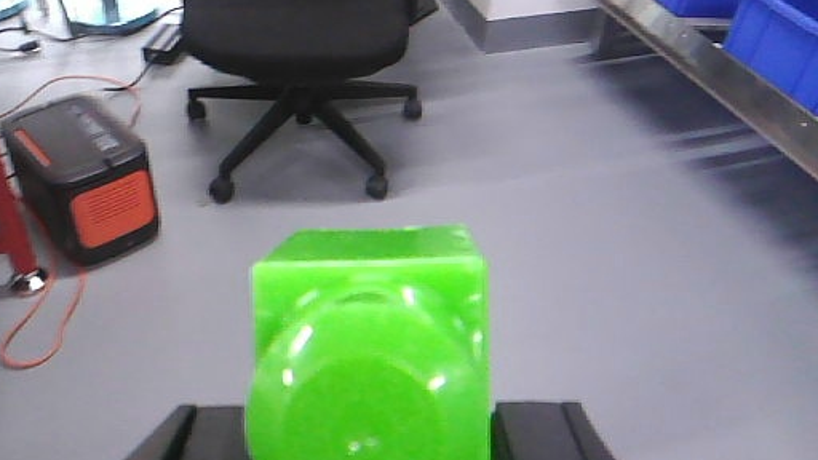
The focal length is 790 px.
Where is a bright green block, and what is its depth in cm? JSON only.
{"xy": [368, 417], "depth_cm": 9.1}
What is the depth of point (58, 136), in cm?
168.3
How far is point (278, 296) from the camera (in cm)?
10.6
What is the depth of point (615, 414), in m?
1.444
